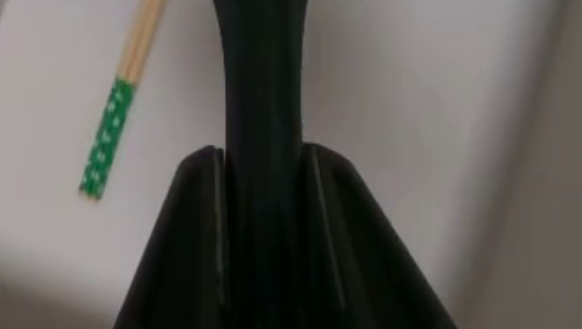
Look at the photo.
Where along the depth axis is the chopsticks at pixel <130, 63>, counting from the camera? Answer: I'd estimate 33.6 centimeters.
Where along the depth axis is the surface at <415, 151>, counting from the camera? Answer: I'd estimate 35.9 centimeters.
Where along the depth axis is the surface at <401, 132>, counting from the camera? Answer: I'd estimate 35.9 centimeters.
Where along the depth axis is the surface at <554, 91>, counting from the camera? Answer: I'd estimate 34.9 centimeters.
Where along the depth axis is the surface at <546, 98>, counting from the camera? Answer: I'd estimate 35.8 centimeters.
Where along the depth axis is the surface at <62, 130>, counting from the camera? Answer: I'd estimate 33.2 centimeters.
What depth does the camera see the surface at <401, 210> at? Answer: 35.5 centimeters or so.
